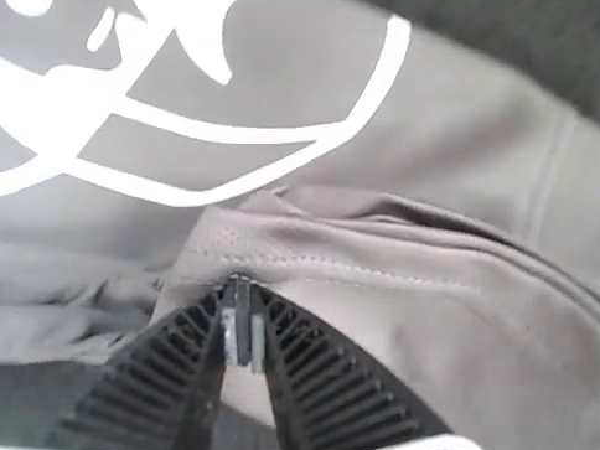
**Question:** Let me know the depth of the spot at pixel (239, 37).
**Answer:** approximately 6.2 inches

**Question:** Does the spot at pixel (588, 45) sit beyond the 10 inches mark from the camera? (Y/N)
**Answer:** N

**Question:** Please report the distance between the lens and the spot at pixel (586, 97).
**Answer:** approximately 7.0 inches

**Question:** what is distance of the spot at pixel (113, 197) to the camera
**Answer:** approximately 6.3 inches

